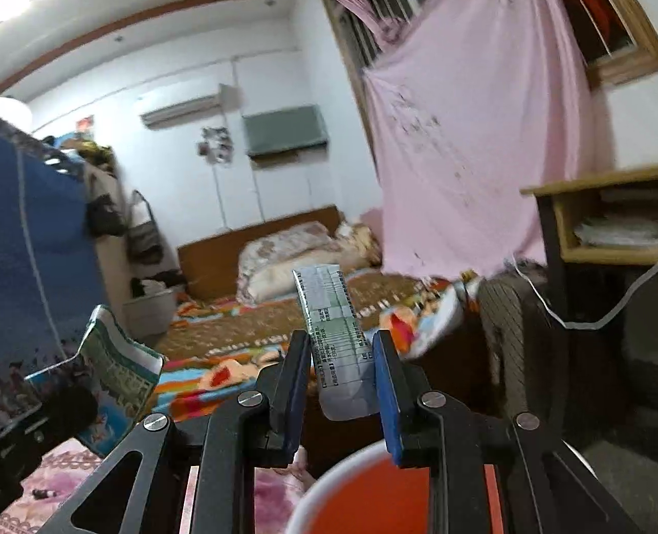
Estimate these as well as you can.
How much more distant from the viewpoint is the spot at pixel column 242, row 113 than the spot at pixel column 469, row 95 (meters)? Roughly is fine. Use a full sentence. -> Relative to the camera, the spot at pixel column 242, row 113 is deeper than the spot at pixel column 469, row 95 by 1.6 m.
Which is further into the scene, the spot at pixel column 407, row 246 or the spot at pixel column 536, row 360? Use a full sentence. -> Between the spot at pixel column 407, row 246 and the spot at pixel column 536, row 360, the greater distance from the camera belongs to the spot at pixel column 407, row 246.
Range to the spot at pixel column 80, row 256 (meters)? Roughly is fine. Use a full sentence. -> The distance between the lens and the spot at pixel column 80, row 256 is 1.4 m.
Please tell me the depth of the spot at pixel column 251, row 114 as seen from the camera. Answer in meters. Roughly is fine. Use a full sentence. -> From the viewpoint of this photo, the spot at pixel column 251, row 114 is 2.5 m away.
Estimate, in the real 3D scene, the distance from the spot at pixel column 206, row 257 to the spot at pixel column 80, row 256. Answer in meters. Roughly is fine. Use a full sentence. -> The spot at pixel column 80, row 256 lies at a distance from the spot at pixel column 206, row 257 of about 1.1 m.
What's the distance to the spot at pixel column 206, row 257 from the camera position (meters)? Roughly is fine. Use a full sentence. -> From where the picture was taken, the spot at pixel column 206, row 257 is about 2.4 m away.
